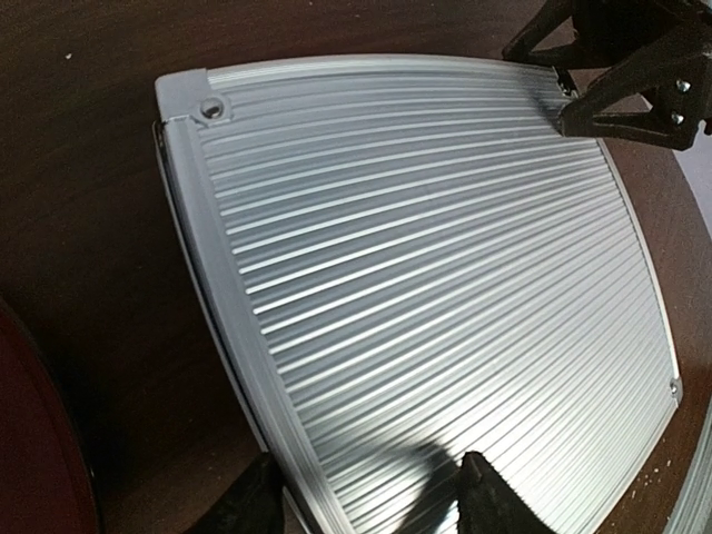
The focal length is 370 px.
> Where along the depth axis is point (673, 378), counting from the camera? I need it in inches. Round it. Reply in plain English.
The camera is separated from point (673, 378) by 6 inches.
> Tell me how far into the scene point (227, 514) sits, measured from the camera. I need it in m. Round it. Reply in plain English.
The camera is separated from point (227, 514) by 0.06 meters.
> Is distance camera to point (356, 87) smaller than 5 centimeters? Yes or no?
no
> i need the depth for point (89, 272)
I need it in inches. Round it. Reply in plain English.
Point (89, 272) lies at roughly 5 inches from the camera.
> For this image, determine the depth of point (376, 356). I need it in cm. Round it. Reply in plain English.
The estimated depth of point (376, 356) from the camera is 9 centimeters.
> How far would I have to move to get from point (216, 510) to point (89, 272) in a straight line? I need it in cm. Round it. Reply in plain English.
The actual distance between point (216, 510) and point (89, 272) is close to 10 centimeters.
